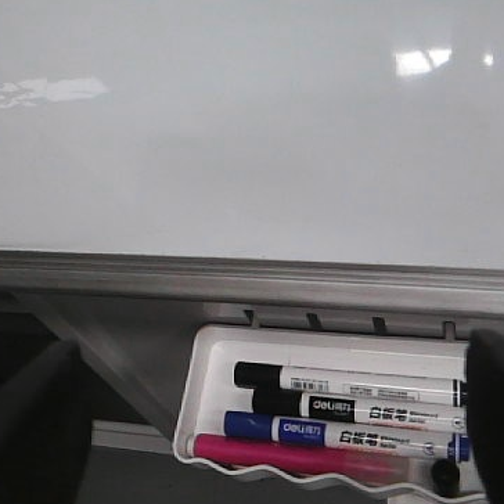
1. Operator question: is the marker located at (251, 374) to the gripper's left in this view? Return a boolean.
True
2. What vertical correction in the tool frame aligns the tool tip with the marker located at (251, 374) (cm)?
Down: 18.6 centimetres
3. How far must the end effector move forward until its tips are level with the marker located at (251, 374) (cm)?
Roughly 26.8 centimetres
